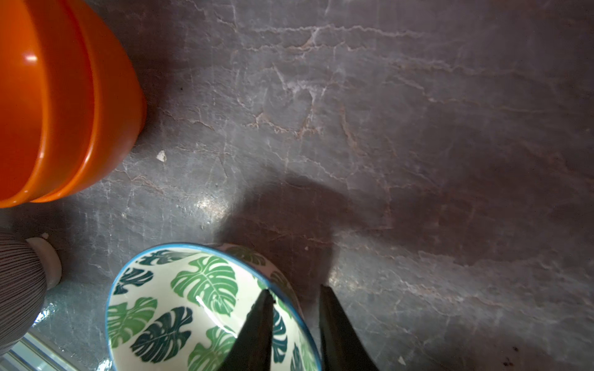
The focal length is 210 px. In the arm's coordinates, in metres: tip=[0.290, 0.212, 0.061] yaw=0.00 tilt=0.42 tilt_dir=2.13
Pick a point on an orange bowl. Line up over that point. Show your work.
Orange bowl: pixel (46, 81)
Where the gripper would land: (311, 252)
Error right in the picture ≈ -0.095 m
Error up in the picture ≈ 0.088 m
Picture right, in the arm's axes = (cos(yaw), sin(yaw)) = (cos(0.00), sin(0.00)) = (1.000, 0.000)
Picture up, in the arm's axes = (-sin(yaw), cos(yaw)) = (0.000, 1.000)
Move = error right × picture right + error up × picture up = -0.095 × (1.000, 0.000) + 0.088 × (0.000, 1.000) = (-0.095, 0.088) m
Goal = tip + move = (0.290, 0.212) + (-0.095, 0.088) = (0.195, 0.300) m
Distance to move = √((-0.095)² + 0.088²) = 0.129 m
Lined up already (within 0.02 m)? 0.129 ≥ 0.02, so no
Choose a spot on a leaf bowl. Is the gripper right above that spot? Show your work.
Leaf bowl: pixel (184, 292)
Where the gripper would land: (311, 252)
Error right in the picture ≈ -0.080 m
Error up in the picture ≈ -0.023 m
Picture right, in the arm's axes = (cos(yaw), sin(yaw)) = (cos(0.00), sin(0.00)) = (1.000, 0.000)
Picture up, in the arm's axes = (-sin(yaw), cos(yaw)) = (0.000, 1.000)
Move = error right × picture right + error up × picture up = -0.080 × (1.000, 0.000) + (-0.023) × (0.000, 1.000) = (-0.080, -0.023) m
Goal = tip + move = (0.290, 0.212) + (-0.080, -0.023) = (0.210, 0.189) m
Distance to move = √((-0.080)² + (-0.023)²) = 0.083 m
Lined up (within 0.02 m)? 0.083 ≥ 0.02, so no
